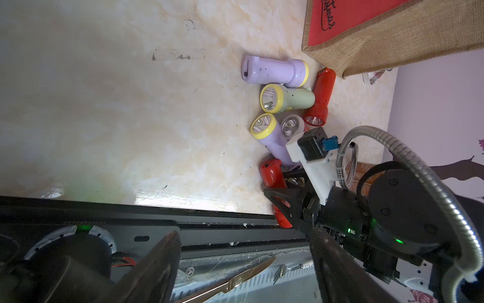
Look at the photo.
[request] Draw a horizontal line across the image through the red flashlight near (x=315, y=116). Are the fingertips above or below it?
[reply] Below
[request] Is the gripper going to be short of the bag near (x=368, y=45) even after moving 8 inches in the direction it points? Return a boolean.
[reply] True
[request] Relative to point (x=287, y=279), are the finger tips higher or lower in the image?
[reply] Higher
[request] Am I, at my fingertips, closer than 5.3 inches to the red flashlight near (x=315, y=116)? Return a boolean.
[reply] False
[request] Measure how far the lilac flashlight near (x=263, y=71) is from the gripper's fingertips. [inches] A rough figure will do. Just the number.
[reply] 9
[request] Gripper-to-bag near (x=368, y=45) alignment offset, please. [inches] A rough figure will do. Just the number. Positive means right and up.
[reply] (10, 4)
